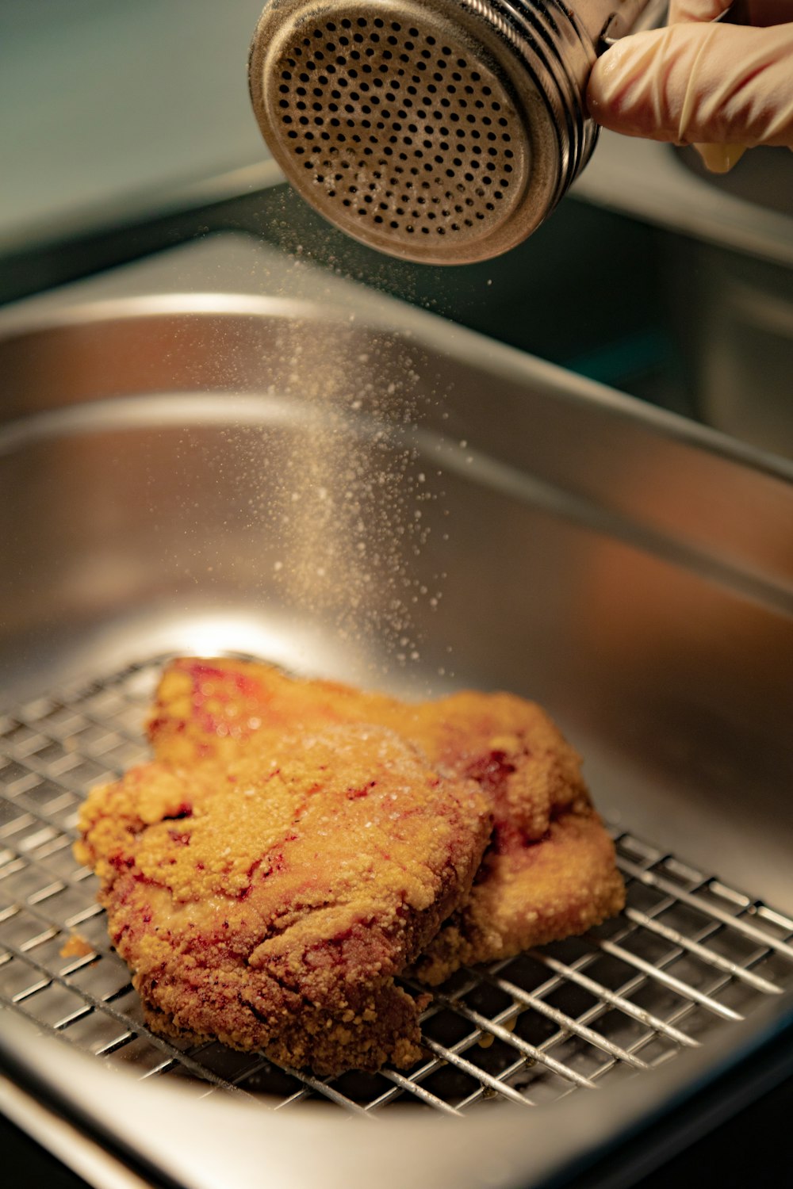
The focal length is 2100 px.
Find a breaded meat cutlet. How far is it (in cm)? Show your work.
Pixel: (459, 739)
Edges: (174, 661), (623, 889)
Apparent span = sqrt((623 - 174)^2 + (889 - 661)^2) = 504 px
Physical span ≈ 12.5 cm
Depth = focal length * physical span / apparent span = 2100 * 12.5 / 504 = 52.1 cm
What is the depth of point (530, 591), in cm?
57.9
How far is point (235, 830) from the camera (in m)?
0.480
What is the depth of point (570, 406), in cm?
55.5
